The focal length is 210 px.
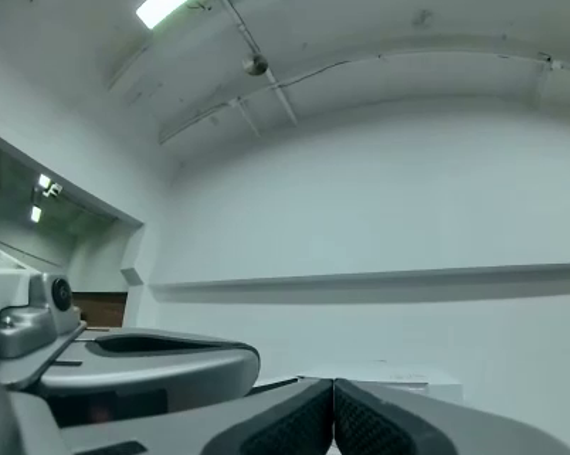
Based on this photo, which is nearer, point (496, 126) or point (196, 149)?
point (496, 126)

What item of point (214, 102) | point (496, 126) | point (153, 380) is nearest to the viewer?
point (153, 380)

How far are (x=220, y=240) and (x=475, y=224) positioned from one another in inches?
68.25

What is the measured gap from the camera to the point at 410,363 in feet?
2.686

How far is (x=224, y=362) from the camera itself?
9.0 cm

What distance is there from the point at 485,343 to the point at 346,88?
2.072m

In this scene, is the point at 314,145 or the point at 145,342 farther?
the point at 314,145

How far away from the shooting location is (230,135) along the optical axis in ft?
7.588

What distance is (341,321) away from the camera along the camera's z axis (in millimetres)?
1117

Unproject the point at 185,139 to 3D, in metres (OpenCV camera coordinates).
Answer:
(-1.135, -1.008, 2.427)

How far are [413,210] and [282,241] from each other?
2.708ft

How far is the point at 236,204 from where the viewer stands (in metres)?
1.827

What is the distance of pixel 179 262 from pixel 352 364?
1.653 metres

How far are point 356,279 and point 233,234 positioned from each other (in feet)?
3.233

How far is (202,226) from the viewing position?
76.17 inches

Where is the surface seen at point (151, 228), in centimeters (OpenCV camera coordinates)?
(-142.8, -3.5, 223.4)

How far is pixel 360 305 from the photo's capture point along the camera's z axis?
3.622 ft

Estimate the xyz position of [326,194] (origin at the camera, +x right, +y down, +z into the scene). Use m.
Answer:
(0.270, -0.221, 1.425)

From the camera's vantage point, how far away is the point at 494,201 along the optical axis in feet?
2.857

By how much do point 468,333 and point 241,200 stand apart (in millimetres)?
1822

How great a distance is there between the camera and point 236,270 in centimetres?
150.3

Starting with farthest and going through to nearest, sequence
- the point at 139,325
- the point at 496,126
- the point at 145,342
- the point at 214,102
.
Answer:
1. the point at 214,102
2. the point at 139,325
3. the point at 496,126
4. the point at 145,342

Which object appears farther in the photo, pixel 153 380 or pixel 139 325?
pixel 139 325
